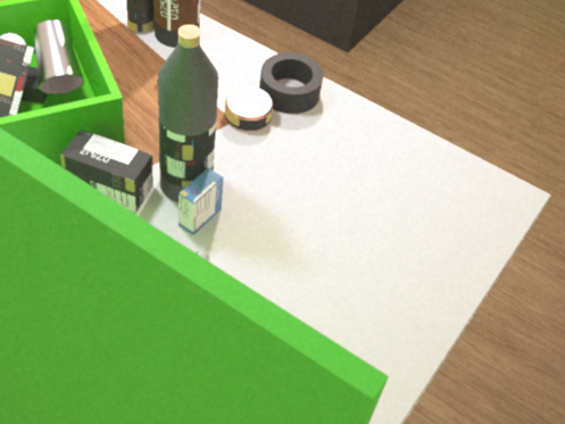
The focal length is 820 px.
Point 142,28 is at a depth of 5.2 feet.
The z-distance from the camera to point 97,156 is 4.2 feet.
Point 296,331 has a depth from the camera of 1.7 feet.
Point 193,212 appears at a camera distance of 4.1 feet.
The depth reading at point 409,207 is 4.5 feet.
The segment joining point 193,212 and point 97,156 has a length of 0.6 feet.
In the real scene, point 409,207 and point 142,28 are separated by 2.0 feet, point to point.
